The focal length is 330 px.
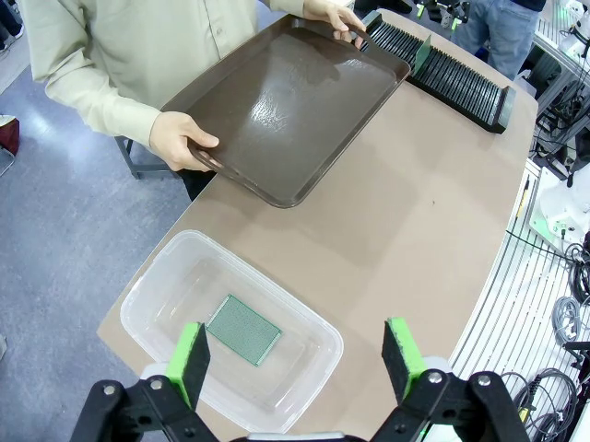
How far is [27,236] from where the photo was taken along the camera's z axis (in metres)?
1.475

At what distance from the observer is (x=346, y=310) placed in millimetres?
587

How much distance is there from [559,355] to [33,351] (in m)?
2.247

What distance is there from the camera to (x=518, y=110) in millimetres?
773

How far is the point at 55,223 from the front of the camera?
1509 mm

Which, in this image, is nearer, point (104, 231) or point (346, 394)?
point (346, 394)

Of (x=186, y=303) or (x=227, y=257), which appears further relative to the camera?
(x=186, y=303)

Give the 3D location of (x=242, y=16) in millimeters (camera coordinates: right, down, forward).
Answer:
(-107, -426, 578)

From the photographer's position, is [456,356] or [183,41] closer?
[183,41]

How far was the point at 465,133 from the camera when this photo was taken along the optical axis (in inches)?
28.68

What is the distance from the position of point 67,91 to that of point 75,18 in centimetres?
12.8

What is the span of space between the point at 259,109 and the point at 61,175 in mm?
1695

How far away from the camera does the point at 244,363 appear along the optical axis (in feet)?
1.810

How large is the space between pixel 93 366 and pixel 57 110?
65.30 inches

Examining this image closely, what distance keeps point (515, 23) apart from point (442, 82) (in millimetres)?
649

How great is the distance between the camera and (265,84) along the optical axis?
561mm

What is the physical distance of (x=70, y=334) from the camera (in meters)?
1.330

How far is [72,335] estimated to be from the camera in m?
1.329

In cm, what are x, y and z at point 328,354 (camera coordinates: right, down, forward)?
(5.5, 21.5, 52.1)

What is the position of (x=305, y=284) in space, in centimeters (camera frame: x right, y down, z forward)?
(1.8, 10.7, 60.1)

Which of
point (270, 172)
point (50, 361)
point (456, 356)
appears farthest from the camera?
point (50, 361)

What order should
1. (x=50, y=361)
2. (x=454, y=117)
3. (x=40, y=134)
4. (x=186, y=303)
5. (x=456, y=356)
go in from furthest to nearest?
(x=40, y=134)
(x=50, y=361)
(x=454, y=117)
(x=456, y=356)
(x=186, y=303)

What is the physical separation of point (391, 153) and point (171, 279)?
0.520 m
